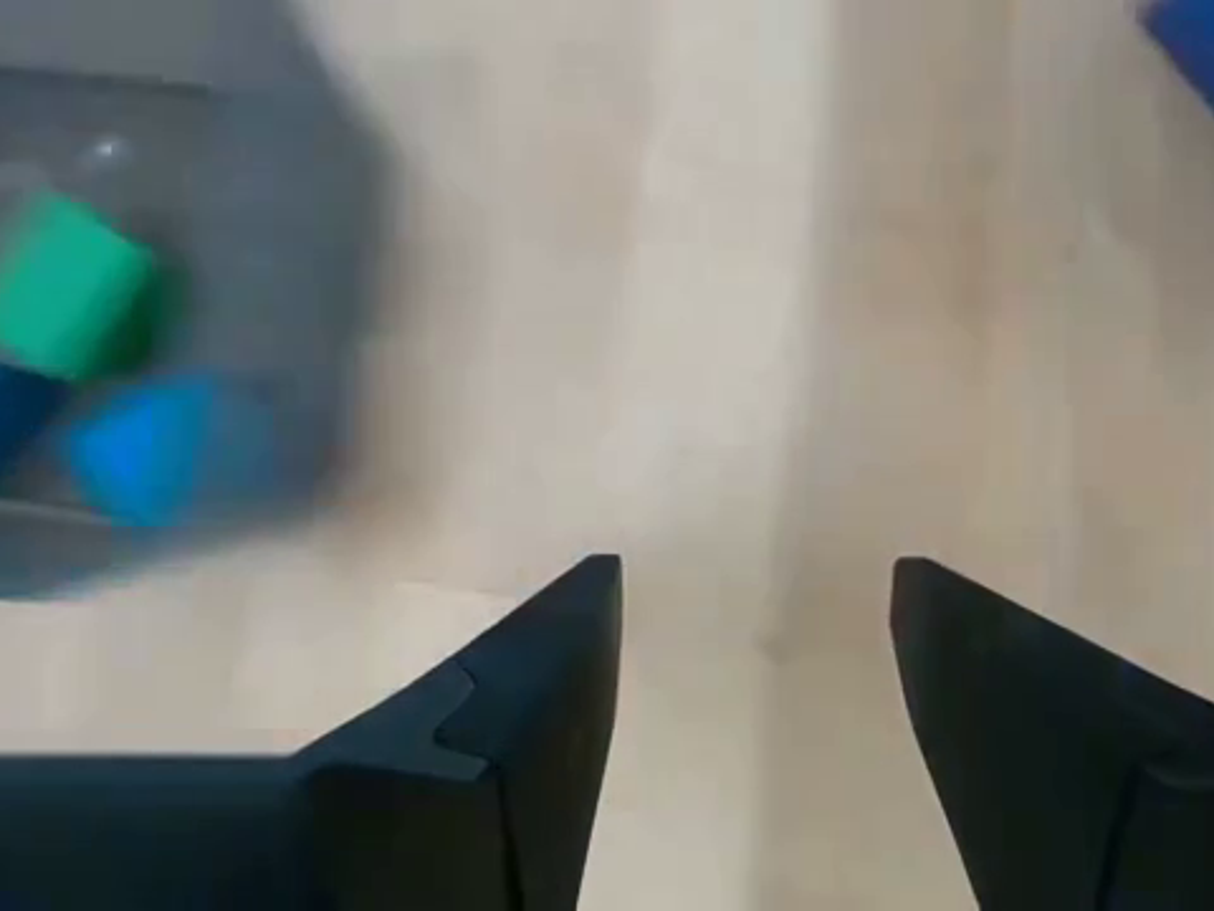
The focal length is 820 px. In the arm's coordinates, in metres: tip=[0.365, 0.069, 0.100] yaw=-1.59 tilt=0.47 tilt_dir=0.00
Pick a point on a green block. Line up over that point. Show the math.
Green block: pixel (56, 302)
Spot straight below the gripper: (729, 587)
Gap right in the image ≈ -0.167 m
Gap up in the image ≈ 0.070 m
Image right, in the arm's axes = (cos(yaw), sin(yaw)) = (cos(-1.59), sin(-1.59)) = (-0.019, -1.000)
Image up, in the arm's axes = (-sin(yaw), cos(yaw)) = (1.000, -0.019)
Move = gap right × image right + gap up × image up = -0.167 × (-0.019, -1.000) + 0.070 × (1.000, -0.019) = (0.073, 0.166) m
New position = tip + move = (0.365, 0.069) + (0.073, 0.166) = (0.438, 0.235) m
Length of the move = √(0.073² + 0.166²) = 0.181 m
Lined up before the move (within 0.02 m)? 0.181 ≥ 0.02, so no
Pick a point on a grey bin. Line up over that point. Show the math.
Grey bin: pixel (168, 87)
Spot straight below the gripper: (729, 587)
Gap right in the image ≈ -0.155 m
Gap up in the image ≈ 0.136 m
Image right, in the arm's axes = (cos(yaw), sin(yaw)) = (cos(-1.59), sin(-1.59)) = (-0.019, -1.000)
Image up, in the arm's axes = (-sin(yaw), cos(yaw)) = (1.000, -0.019)
Move = gap right × image right + gap up × image up = -0.155 × (-0.019, -1.000) + 0.136 × (1.000, -0.019) = (0.139, 0.152) m
New position = tip + move = (0.365, 0.069) + (0.139, 0.152) = (0.504, 0.221) m
Length of the move = √(0.139² + 0.152²) = 0.206 m
Lined up before the move (within 0.02 m)? 0.206 ≥ 0.02, so no
